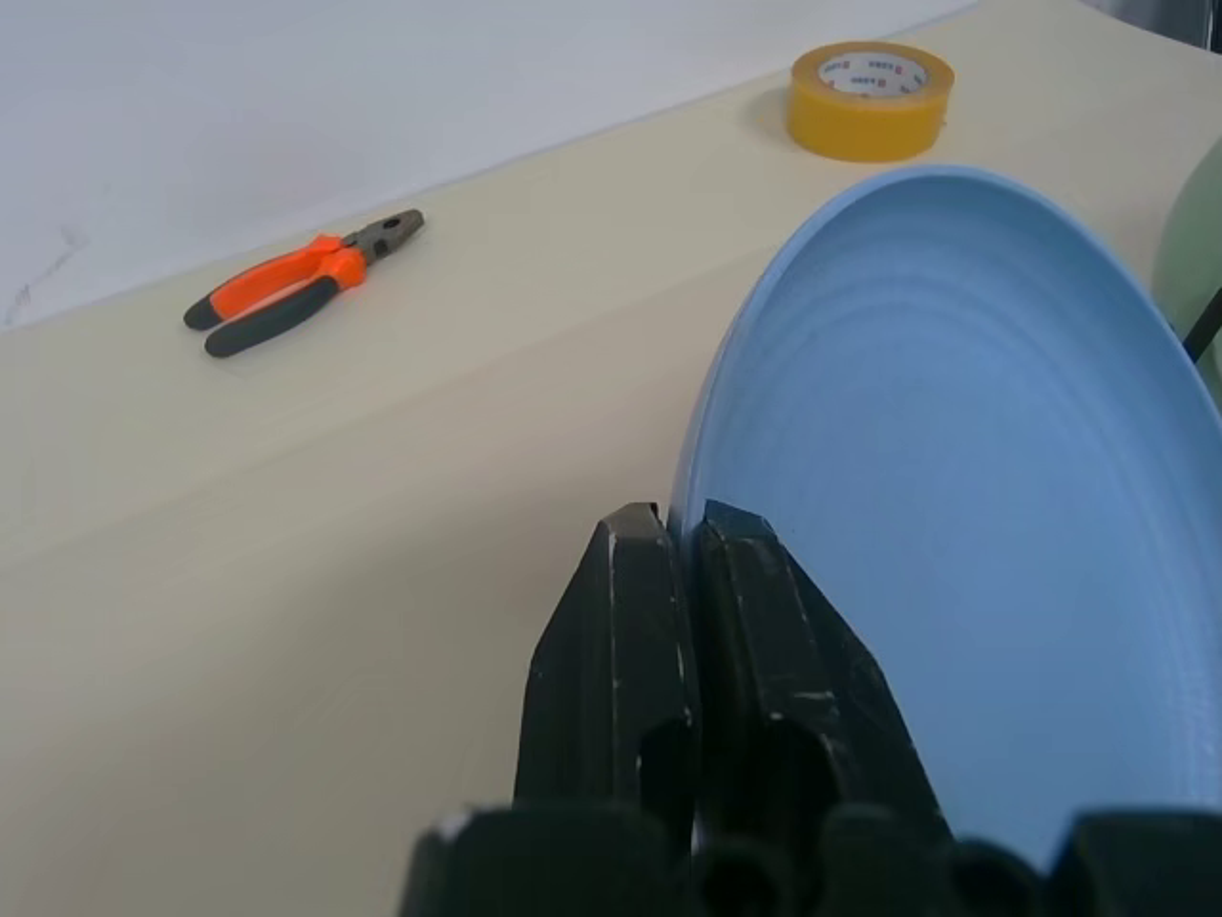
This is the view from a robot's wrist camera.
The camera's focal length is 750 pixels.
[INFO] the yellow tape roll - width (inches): 4
